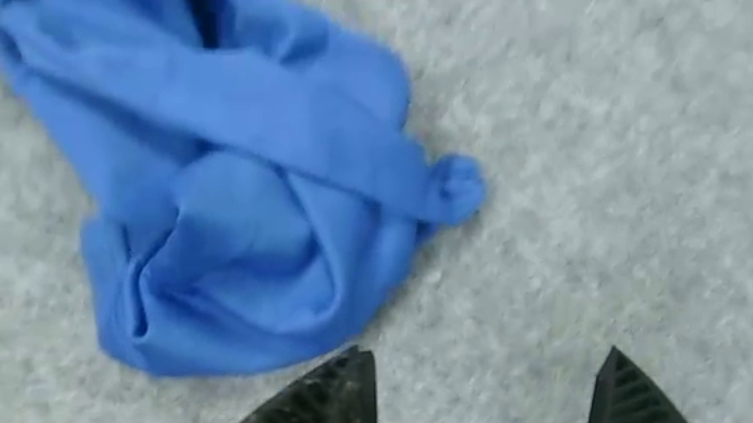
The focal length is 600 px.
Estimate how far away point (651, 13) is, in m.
0.295
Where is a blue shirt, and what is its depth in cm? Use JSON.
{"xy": [253, 212], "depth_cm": 21.4}
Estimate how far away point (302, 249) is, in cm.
22.5
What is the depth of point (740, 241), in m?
0.315
